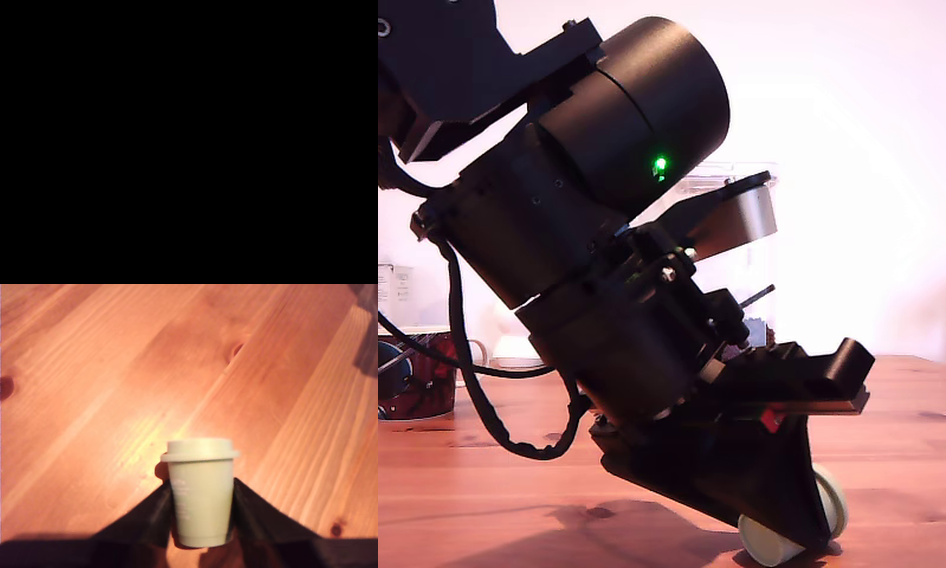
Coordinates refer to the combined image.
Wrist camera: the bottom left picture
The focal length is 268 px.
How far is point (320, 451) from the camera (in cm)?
15.7
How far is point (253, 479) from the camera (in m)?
0.146
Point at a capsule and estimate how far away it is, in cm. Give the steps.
Pixel: (200, 490)
Edges: (199, 438), (199, 547)
Span in pixels = 547 - 438 = 109 px
Physical span ≈ 4.4 cm
Distance from the camera = focal length * physical span / span in pixels = 268 * 4.4 / 109 = 10.8 cm
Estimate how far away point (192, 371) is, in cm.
16.1
